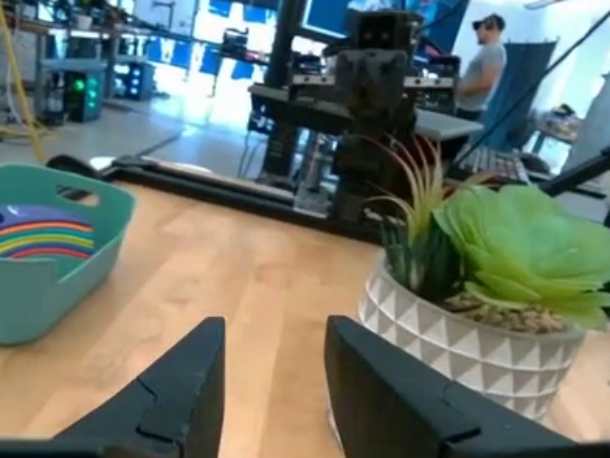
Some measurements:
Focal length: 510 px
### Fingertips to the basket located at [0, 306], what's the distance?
289 millimetres

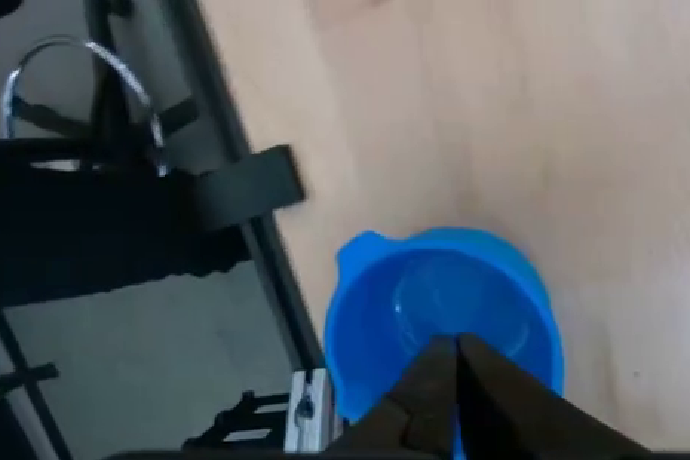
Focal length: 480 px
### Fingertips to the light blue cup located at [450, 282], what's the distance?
91 millimetres

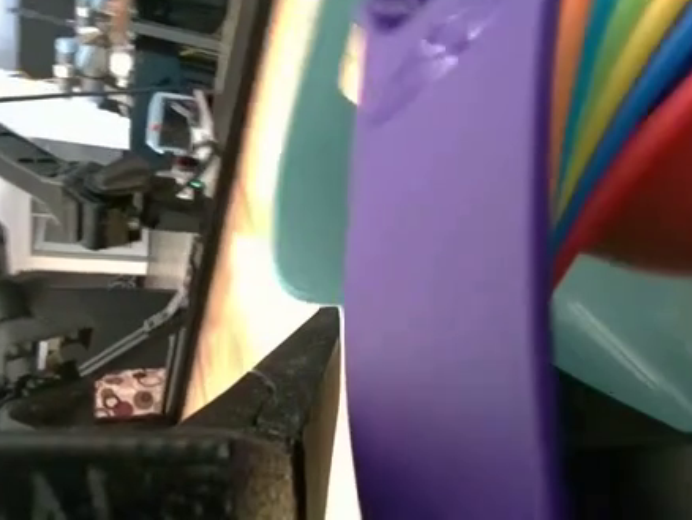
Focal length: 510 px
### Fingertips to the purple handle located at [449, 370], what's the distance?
50 millimetres

